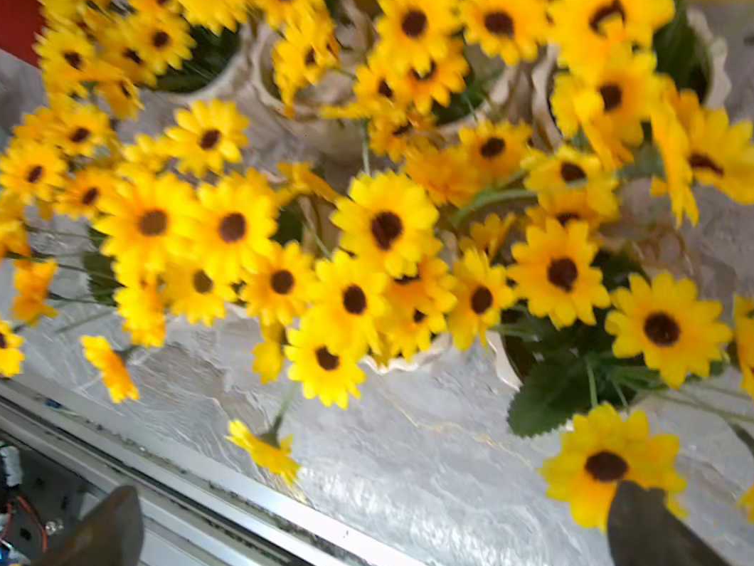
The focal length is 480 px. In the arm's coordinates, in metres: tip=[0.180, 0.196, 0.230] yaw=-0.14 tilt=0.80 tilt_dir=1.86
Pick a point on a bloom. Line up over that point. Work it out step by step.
Bloom: at (664, 327)
Where the gripper would land: (523, 419)
Offset right in the image ≈ 0.065 m
Offset up in the image ≈ 0.039 m
Image right, in the arm's axes = (cos(yaw), sin(yaw)) = (cos(-0.14), sin(-0.14)) = (0.990, -0.140)
Image up, in the arm's axes = (-sin(yaw), cos(yaw)) = (0.140, 0.990)
Move = offset right × image right + offset up × image up = 0.065 × (0.990, -0.140) + 0.039 × (0.140, 0.990) = (0.070, 0.030) m
New position = tip + move = (0.180, 0.196) + (0.070, 0.030) = (0.250, 0.226) m
Length of the move = √(0.070² + 0.030²) = 0.076 m
Already lined up (within 0.02 m)? 0.076 ≥ 0.02, so no
